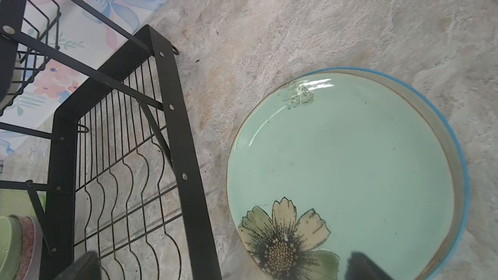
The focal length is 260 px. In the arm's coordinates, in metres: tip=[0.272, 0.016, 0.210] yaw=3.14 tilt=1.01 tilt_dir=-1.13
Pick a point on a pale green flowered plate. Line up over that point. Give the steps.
Pale green flowered plate: pixel (347, 167)
Spot straight below the gripper: (333, 247)
Error right in the picture ≈ 0.023 m
Error up in the picture ≈ 0.066 m
Picture right, in the arm's axes = (cos(yaw), sin(yaw)) = (cos(3.14), sin(3.14)) = (-1.000, 0.002)
Picture up, in the arm's axes = (-sin(yaw), cos(yaw)) = (-0.002, -1.000)
Move = error right * picture right + error up * picture up = 0.023 * (-1.000, 0.002) + 0.066 * (-0.002, -1.000) = (-0.023, -0.066) m
Goal = tip + move = (0.272, 0.016) + (-0.023, -0.066) = (0.249, -0.050) m
Length of the move = sqrt((-0.023)^2 + (-0.066)^2) = 0.070 m
Lined up before moving (within 0.02 m)? 0.070 >= 0.02, so no
